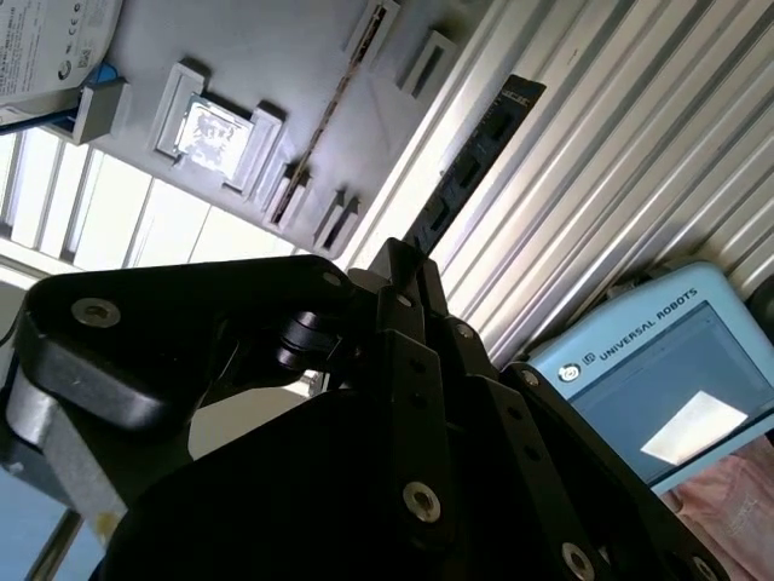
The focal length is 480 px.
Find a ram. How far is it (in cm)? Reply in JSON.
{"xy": [483, 156], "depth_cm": 14.1}
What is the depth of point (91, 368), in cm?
6.5
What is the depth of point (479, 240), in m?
0.339
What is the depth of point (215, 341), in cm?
8.1
